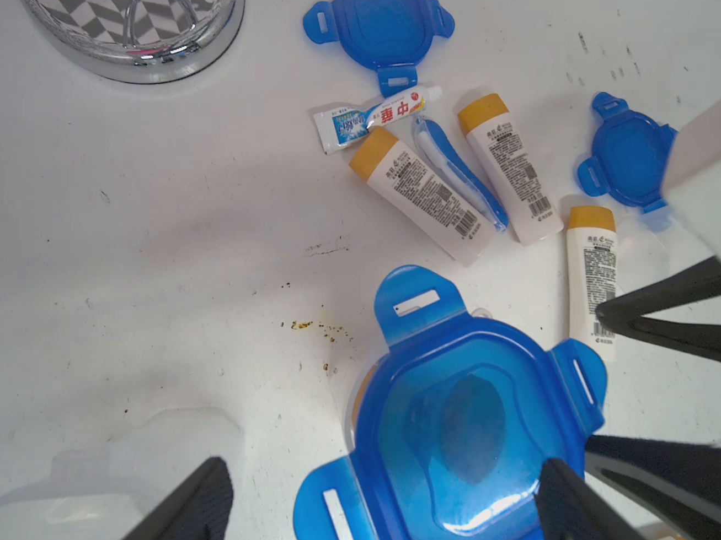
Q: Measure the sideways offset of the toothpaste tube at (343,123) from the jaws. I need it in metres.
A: 0.018 metres to the left
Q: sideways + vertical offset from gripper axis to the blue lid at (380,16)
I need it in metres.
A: 0.011 metres to the right, 0.119 metres up
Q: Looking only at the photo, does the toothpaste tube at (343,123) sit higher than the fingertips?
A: yes
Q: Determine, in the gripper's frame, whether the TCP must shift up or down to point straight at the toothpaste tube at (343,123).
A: up
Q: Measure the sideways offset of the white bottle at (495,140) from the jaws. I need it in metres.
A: 0.103 metres to the right
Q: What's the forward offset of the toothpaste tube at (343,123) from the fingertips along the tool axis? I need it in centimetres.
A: about 23.8 centimetres
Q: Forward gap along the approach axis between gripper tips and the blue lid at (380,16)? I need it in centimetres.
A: about 30.0 centimetres
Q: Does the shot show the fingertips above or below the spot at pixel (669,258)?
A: below
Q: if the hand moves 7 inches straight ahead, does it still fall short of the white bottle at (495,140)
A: yes
